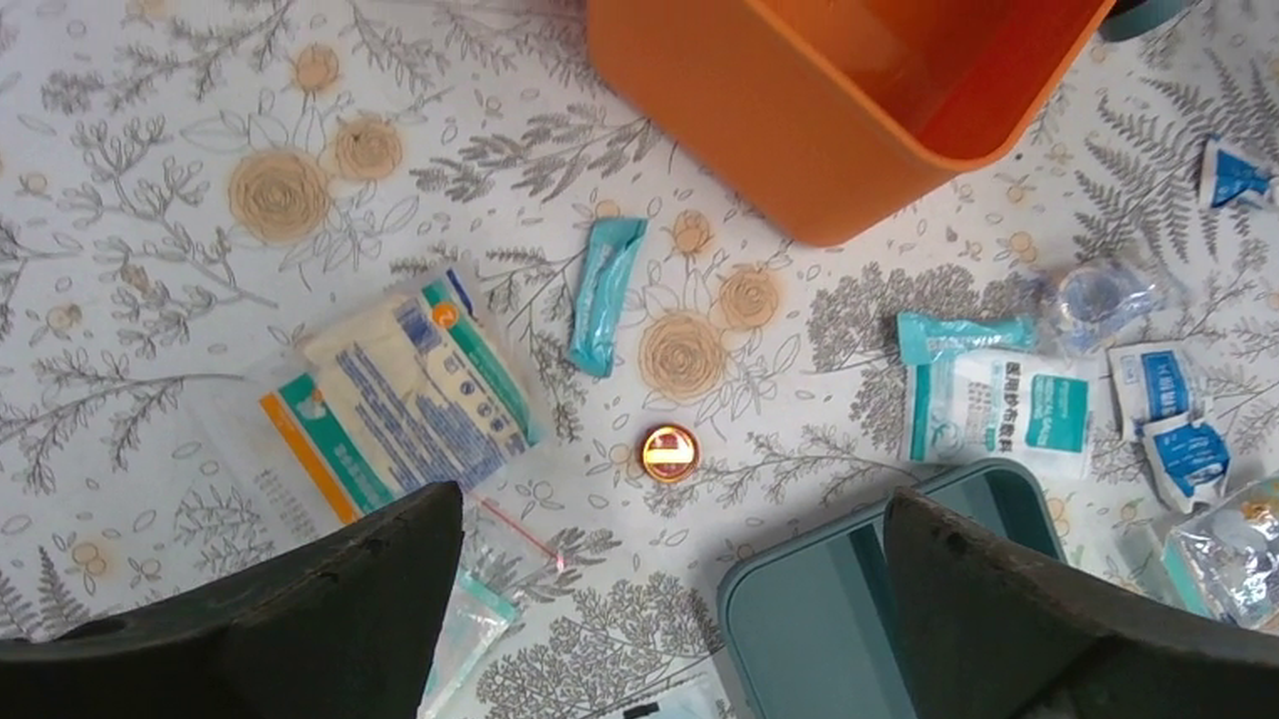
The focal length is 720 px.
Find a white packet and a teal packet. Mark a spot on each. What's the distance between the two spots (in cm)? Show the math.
White packet: at (996, 403), depth ≈ 34.6 cm
Teal packet: at (617, 233), depth ≈ 31.5 cm
Offset across the image ≈ 19.4 cm
Depth offset = 34.6 − 31.5 = 3.1 cm
Straight-line distance = √(offset across the image² + depth offset²) = √(19.4² + 3.1²) = 19.6 cm
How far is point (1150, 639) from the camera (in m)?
0.071
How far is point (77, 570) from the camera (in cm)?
28.3
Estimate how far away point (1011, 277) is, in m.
0.352
